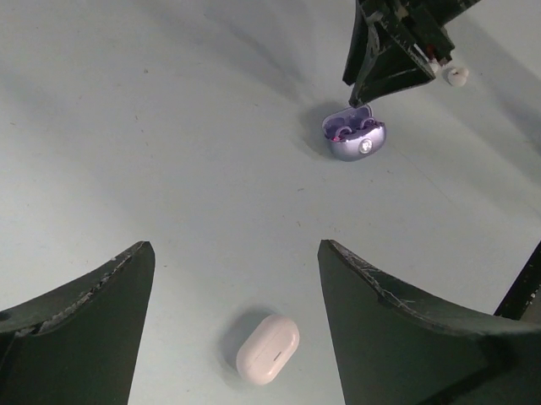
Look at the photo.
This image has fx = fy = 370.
How far off are the gripper fingertips from the white pebble-shaped charging case at (270,346)? Roughly is fine.

~205 mm

